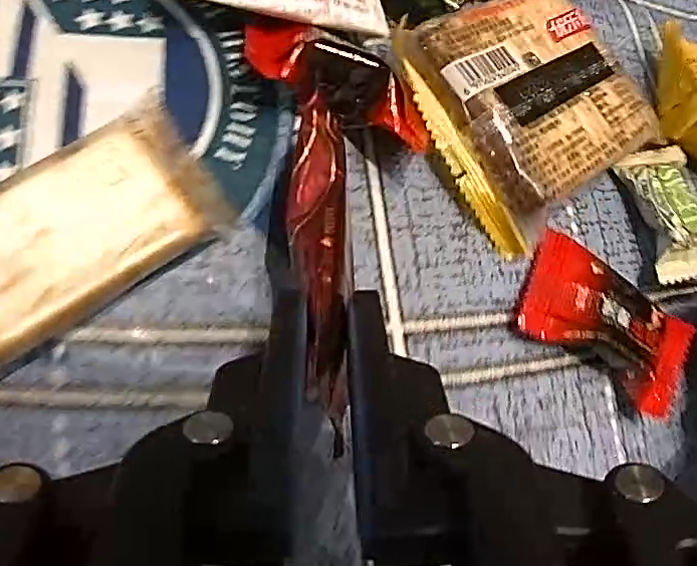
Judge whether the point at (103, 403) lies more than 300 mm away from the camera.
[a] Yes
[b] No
b

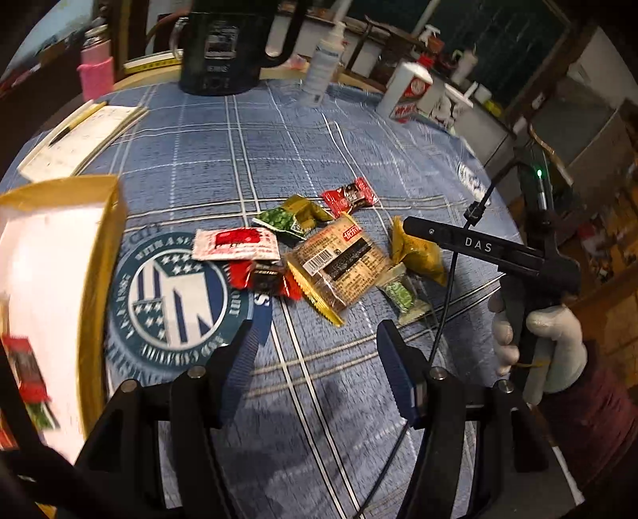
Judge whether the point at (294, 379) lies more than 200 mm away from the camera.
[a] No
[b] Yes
a

